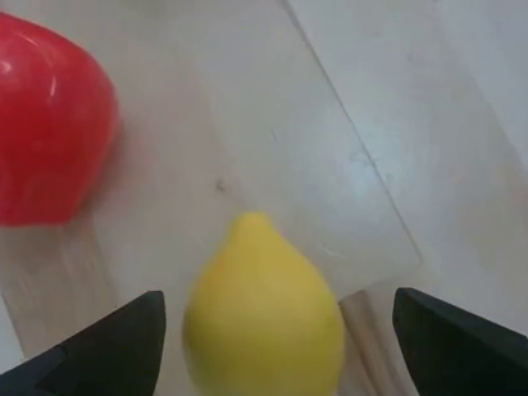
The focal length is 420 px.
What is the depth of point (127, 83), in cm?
14.6
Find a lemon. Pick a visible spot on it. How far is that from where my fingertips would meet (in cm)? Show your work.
Where the fingertips would meet: pixel (281, 304), depth ≈ 10.9 cm
Lemon: pixel (264, 335), depth ≈ 9.9 cm
Forward = object depth - fingertip depth = 9.9 - 10.9 = -1.0 cm
Right of the fingertips ≈ -0.5 cm
Down from the fingertips ≈ 0.6 cm
Distance = √(forward² + right² + down²) = √((-1.0)² + (-0.5)² + 0.6²) = 1.3 cm
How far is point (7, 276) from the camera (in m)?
0.141
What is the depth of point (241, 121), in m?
0.142
